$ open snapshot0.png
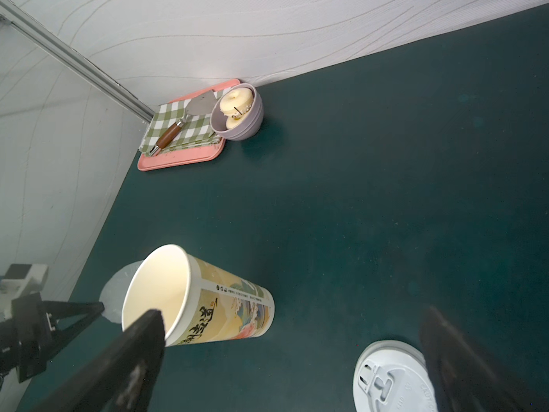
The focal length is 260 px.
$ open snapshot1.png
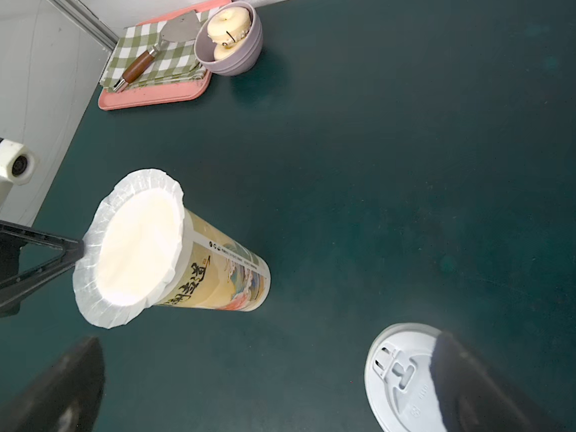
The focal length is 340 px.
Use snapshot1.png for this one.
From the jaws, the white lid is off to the left as seen in the photo.
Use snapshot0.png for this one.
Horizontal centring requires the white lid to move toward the left.
